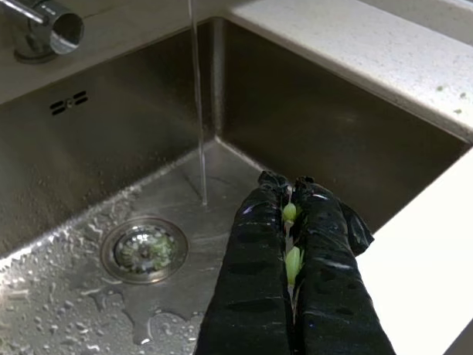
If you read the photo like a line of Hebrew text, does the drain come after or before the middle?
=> after
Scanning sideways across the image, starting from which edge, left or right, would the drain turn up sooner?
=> left
